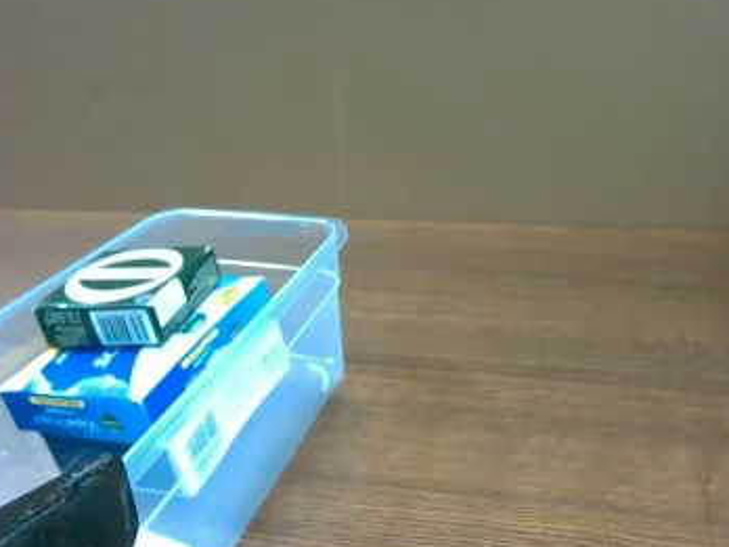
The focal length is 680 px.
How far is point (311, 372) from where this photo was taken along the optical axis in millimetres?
389

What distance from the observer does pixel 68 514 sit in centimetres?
8.6

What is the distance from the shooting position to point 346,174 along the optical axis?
0.631m

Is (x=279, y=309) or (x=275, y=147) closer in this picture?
(x=279, y=309)

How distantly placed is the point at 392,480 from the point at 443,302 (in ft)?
0.585

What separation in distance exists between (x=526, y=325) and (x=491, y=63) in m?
0.221

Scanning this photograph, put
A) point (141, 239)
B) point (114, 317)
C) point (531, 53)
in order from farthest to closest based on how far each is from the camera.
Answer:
point (531, 53) → point (141, 239) → point (114, 317)

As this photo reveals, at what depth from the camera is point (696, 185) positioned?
0.538m

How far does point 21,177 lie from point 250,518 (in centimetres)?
53.1

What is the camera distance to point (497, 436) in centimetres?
37.3

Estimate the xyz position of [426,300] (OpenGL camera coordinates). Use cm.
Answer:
(4.8, -2.0, -51.1)

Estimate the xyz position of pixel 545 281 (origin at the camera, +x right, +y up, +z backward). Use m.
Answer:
(0.141, -0.007, -0.513)

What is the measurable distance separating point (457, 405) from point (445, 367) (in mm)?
37

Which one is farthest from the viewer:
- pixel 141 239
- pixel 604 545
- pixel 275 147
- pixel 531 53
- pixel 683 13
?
pixel 275 147

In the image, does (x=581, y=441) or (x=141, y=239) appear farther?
(x=141, y=239)

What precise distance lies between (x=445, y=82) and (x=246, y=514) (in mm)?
371

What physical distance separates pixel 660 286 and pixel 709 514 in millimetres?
223

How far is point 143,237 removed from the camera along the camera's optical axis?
0.433 meters

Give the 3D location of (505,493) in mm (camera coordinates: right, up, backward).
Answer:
(71, -109, -336)

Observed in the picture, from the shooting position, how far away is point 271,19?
0.579 metres

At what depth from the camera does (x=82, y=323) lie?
0.353 metres

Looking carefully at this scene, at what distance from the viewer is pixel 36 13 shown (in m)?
0.641

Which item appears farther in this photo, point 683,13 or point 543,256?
point 543,256
